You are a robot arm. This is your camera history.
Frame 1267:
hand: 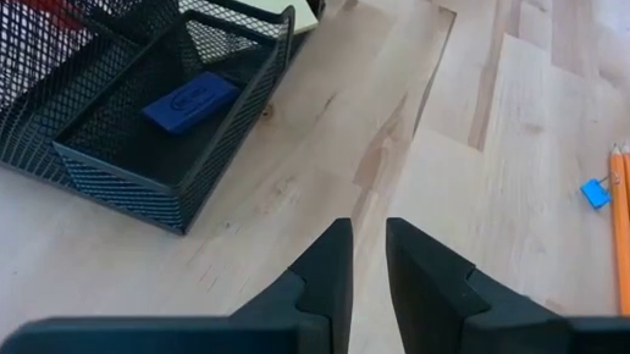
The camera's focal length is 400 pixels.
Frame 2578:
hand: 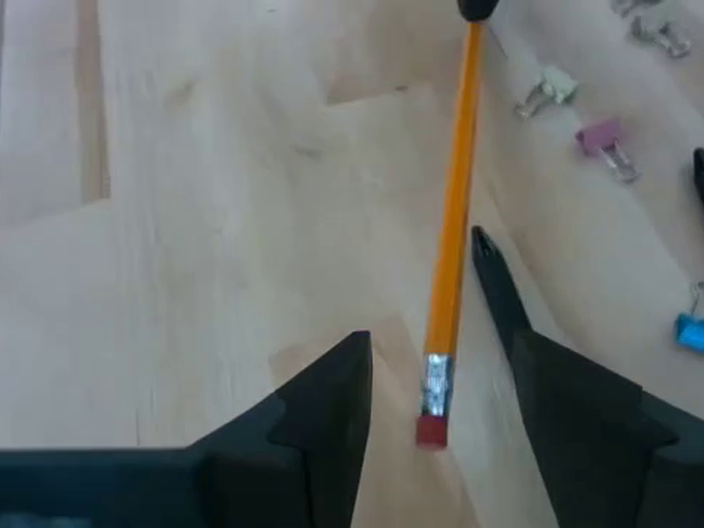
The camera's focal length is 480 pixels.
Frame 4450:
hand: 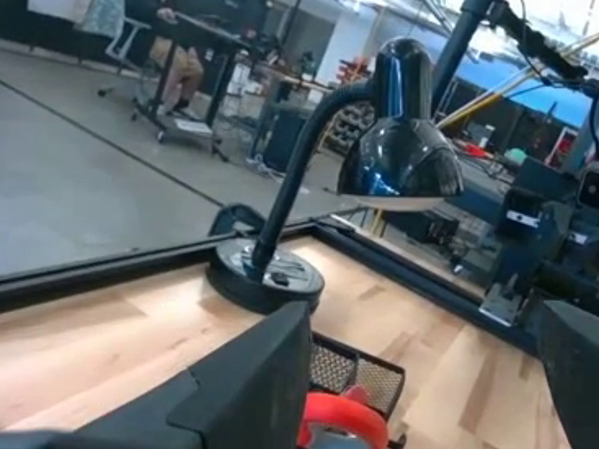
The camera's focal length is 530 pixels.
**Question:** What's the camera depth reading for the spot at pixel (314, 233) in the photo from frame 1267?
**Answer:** The depth is 18.9 centimetres.

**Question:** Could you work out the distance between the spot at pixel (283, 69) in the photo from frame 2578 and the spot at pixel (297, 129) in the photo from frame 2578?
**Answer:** I get 3.6 centimetres.

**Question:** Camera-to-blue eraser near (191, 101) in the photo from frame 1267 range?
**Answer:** 21.1 centimetres, roughly.

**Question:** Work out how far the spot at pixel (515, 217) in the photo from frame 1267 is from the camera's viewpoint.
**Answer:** Estimated at 21.5 centimetres.

